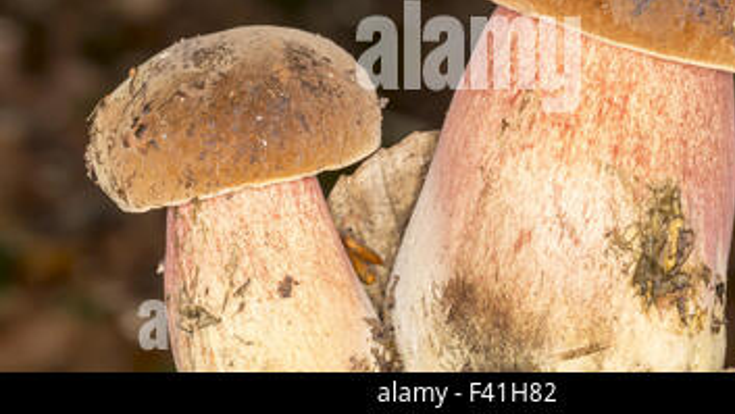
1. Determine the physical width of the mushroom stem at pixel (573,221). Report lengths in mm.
Somewhere near 83 mm.
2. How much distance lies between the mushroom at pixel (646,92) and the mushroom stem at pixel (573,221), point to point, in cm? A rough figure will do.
Just about 3 cm.
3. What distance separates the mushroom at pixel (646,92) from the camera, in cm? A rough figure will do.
The camera is 33 cm from the mushroom at pixel (646,92).
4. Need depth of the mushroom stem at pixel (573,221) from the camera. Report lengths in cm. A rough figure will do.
Around 33 cm.
